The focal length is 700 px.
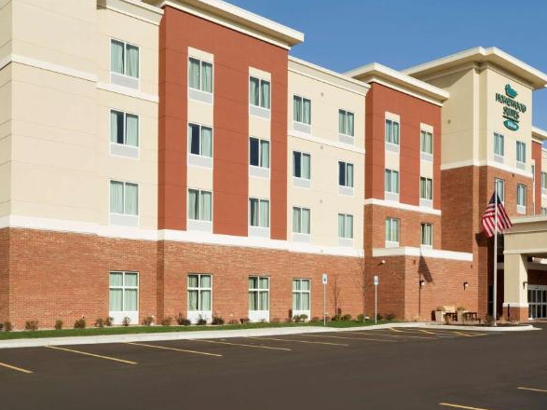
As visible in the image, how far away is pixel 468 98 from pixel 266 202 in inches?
768

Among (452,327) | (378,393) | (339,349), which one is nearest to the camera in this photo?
(378,393)

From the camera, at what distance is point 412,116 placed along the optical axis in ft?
163

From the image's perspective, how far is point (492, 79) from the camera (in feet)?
167

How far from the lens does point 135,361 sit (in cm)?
2052

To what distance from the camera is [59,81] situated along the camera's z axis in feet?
102

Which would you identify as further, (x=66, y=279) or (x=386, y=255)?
(x=386, y=255)

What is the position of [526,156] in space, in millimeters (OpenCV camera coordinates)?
(19743, -3835, 54734)

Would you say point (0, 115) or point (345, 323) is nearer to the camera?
point (0, 115)

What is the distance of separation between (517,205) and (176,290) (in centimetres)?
3084

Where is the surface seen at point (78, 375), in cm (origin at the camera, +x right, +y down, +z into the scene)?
(-474, 416, 1726)

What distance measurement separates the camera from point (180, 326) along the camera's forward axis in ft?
111

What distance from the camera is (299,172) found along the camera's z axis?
43.1 metres

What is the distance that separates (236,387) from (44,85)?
19.9 m

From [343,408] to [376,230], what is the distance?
33.9m

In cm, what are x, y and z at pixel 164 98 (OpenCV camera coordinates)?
(-543, -533, 3493)

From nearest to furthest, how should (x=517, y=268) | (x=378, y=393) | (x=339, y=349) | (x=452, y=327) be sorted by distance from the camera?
(x=378, y=393), (x=339, y=349), (x=452, y=327), (x=517, y=268)

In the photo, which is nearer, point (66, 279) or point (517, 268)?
point (66, 279)

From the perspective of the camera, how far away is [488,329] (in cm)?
3847

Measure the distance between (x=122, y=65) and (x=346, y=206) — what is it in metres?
18.3

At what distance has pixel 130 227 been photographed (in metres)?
33.9

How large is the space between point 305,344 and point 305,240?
55.1 ft

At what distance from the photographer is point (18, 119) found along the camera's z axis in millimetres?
29837
